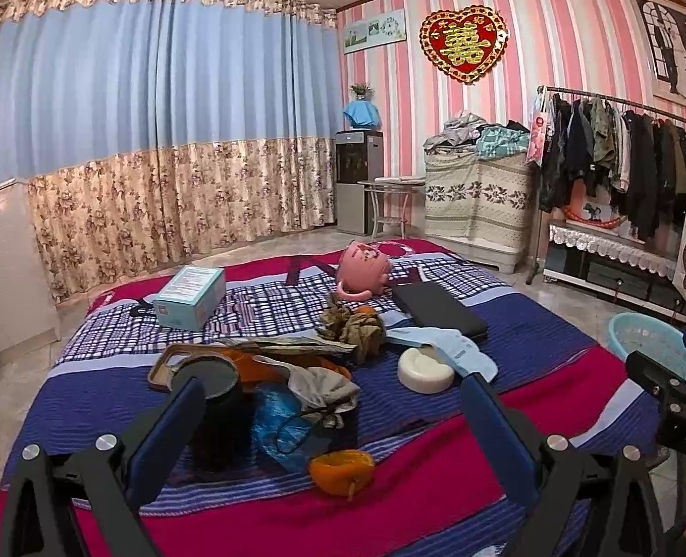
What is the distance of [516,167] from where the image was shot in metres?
1.719

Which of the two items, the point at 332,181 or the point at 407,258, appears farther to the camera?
the point at 332,181

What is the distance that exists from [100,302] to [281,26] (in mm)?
3044

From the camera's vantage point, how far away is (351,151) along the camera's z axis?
2814 millimetres

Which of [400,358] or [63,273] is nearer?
[400,358]

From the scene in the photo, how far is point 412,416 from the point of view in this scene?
249 millimetres

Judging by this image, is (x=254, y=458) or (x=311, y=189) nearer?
(x=254, y=458)

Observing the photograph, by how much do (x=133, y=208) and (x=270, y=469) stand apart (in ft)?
7.567

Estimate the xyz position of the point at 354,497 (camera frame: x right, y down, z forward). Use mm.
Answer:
(9, 150, 176)

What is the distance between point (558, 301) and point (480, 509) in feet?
6.111

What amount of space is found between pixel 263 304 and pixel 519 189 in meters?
1.943

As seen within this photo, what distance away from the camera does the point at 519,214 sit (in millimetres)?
1826

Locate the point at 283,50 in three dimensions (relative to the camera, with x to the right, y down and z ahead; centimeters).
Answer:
(-52.8, -216.4, 233.0)

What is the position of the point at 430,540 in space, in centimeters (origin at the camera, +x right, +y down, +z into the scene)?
(5.8, 16.5, 14.0)

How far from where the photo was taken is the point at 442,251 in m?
0.641

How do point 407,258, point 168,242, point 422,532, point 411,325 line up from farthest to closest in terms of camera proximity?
1. point 168,242
2. point 407,258
3. point 411,325
4. point 422,532

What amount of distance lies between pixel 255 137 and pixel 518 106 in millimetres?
2209

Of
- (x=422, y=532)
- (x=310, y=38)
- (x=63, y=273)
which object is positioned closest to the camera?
(x=422, y=532)

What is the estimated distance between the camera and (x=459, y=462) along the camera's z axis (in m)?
0.198

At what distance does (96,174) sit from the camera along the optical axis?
61.78 inches

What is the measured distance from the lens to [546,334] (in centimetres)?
35.6

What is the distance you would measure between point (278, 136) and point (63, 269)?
211.3 centimetres

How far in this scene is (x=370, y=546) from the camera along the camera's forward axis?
13.9 centimetres
